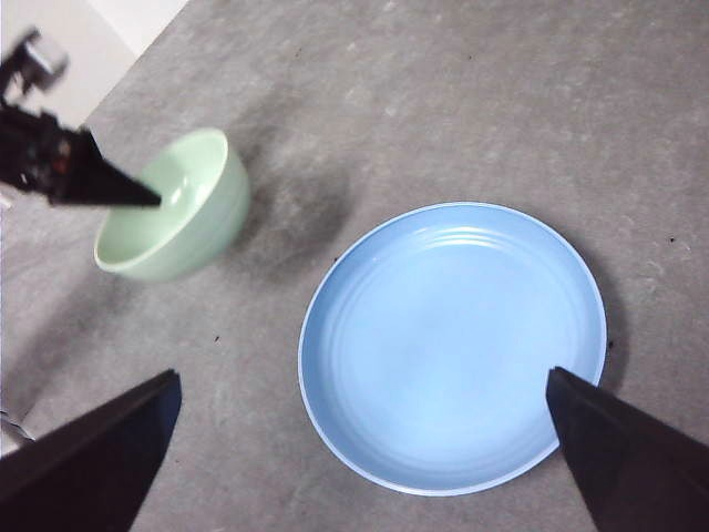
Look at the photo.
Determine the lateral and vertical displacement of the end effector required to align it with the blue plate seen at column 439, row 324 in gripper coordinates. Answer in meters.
Right 0.052 m, down 0.091 m
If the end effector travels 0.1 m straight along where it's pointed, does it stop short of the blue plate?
Yes
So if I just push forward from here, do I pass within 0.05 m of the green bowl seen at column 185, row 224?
No
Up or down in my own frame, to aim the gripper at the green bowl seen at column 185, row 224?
Down
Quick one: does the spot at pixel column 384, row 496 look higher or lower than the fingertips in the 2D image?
Lower
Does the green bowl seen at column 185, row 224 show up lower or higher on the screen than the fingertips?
Higher
